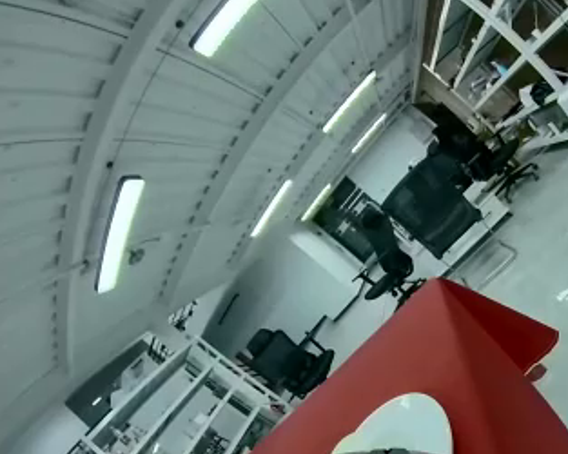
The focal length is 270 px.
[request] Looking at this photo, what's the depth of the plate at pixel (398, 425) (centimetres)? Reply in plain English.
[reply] The plate at pixel (398, 425) is at a depth of 15.7 centimetres.
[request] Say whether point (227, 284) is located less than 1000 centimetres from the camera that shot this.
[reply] Yes.
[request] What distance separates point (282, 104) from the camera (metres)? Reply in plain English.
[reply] Point (282, 104) has a depth from the camera of 3.385 metres.
